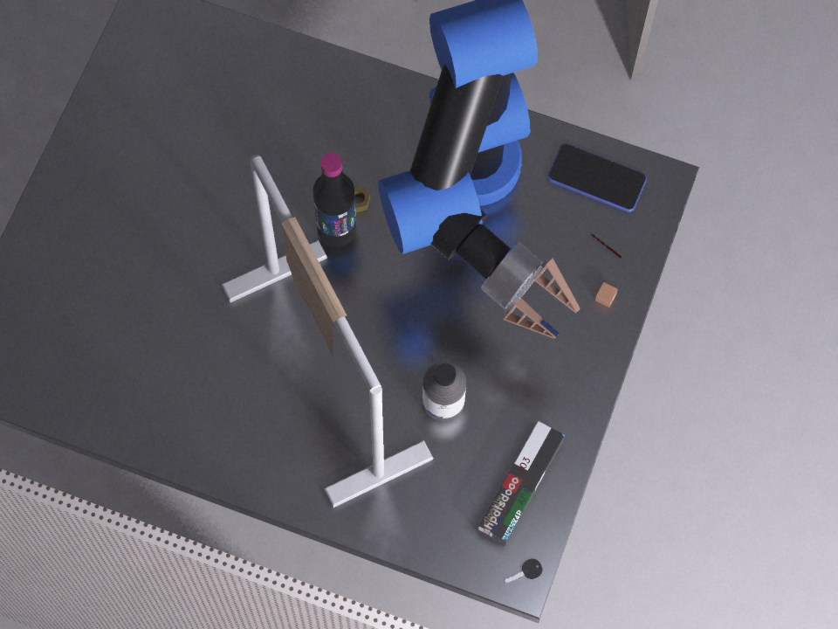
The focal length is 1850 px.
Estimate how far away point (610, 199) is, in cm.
282.0
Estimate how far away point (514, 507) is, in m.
2.62
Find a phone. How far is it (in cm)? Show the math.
Position in the image: (597, 177)
Opposite edges: (554, 161), (640, 194)
Size in the image = √((640 − 554)² + (194 − 161)²) = 92 px
Actual size ≈ 14.2 cm
Depth = focal length × actual size / size in the image = 1850 × 14.2 / 92 = 285.5 cm
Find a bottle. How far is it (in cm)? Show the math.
Position in the image: (443, 391)
Opposite edges: (422, 391), (464, 391)
Size in the image = 464 − 422 = 42 px
Actual size ≈ 5.9 cm
Depth = focal length × actual size / size in the image = 1850 × 5.9 / 42 = 259.9 cm
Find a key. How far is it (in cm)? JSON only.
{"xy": [528, 570], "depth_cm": 261.7}
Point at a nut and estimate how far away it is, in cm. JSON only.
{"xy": [365, 196], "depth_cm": 280.8}
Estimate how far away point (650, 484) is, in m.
3.33
